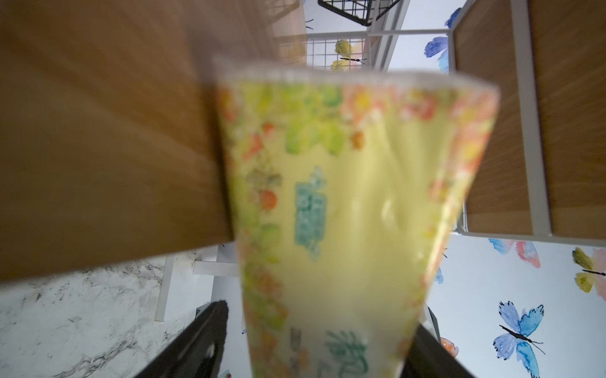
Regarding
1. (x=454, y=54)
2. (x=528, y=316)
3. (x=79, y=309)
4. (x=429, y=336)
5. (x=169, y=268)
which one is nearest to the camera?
(x=429, y=336)

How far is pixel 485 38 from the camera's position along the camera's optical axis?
0.172 metres

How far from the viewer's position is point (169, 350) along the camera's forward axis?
0.217 feet

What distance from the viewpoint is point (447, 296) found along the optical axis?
48.7 cm

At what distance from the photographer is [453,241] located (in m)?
0.516

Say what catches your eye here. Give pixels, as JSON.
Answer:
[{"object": "yellow wrapper", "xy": [344, 196]}]

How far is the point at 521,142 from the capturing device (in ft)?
0.455

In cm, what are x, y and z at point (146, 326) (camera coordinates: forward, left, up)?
(33.8, 25.4, -20.0)

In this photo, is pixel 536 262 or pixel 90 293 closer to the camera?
pixel 90 293

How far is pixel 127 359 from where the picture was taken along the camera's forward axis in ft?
1.005

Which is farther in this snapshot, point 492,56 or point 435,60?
point 435,60

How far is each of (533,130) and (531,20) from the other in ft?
0.222

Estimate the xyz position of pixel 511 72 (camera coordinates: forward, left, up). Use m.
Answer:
(0.148, -0.144, 0.079)

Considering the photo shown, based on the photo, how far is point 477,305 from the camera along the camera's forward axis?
1.567ft

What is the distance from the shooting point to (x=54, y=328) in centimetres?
22.0

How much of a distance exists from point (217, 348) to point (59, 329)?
27.6 centimetres

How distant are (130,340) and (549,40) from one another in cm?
52.4

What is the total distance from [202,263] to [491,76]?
19.73 inches
